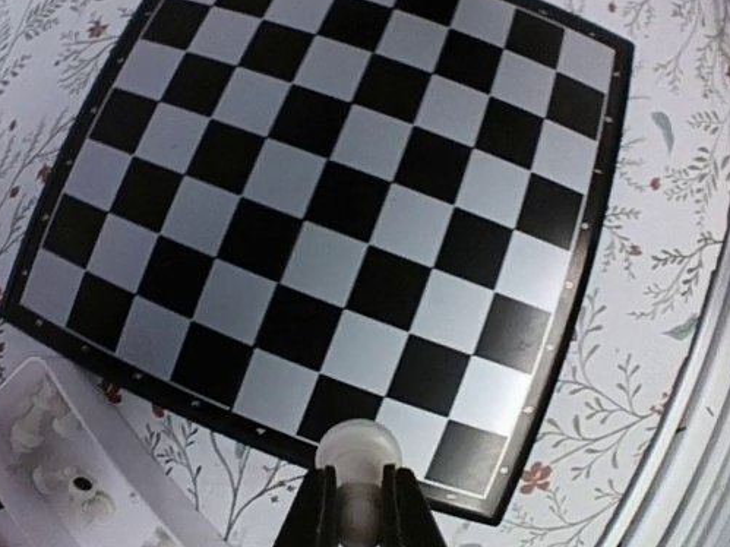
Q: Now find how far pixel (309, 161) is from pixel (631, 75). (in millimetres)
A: Around 192 mm.
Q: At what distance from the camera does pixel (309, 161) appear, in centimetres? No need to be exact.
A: Maybe 23 cm.
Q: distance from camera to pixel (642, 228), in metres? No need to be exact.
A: Its depth is about 0.25 m.
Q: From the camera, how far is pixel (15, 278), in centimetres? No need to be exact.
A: That's 22 cm.
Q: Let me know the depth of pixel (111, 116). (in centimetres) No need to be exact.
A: Maybe 23 cm.
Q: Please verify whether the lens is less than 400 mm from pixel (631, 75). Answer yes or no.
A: yes
